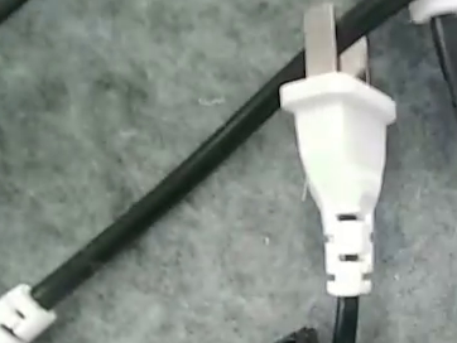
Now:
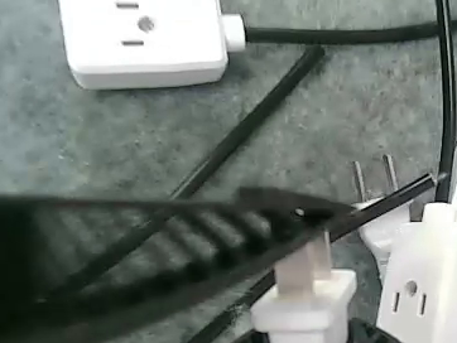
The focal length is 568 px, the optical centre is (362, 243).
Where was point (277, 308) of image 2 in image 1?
moved
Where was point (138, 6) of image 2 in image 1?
out of view
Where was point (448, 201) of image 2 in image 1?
out of view
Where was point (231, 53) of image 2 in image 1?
out of view
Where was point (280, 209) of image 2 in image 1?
moved
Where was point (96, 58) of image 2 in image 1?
out of view
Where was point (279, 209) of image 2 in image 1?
moved
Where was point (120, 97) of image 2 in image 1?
out of view
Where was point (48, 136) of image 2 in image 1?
out of view
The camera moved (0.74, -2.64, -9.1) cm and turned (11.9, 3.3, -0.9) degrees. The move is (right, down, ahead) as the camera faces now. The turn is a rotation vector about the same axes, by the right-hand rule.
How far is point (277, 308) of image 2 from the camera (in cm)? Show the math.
Same point in image 1: it moved, so can't triangulate
Estimated depth: about 10.3 cm
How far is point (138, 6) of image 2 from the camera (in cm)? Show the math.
Same point in image 1: out of view, so can't triangulate
Estimated depth: about 18.5 cm
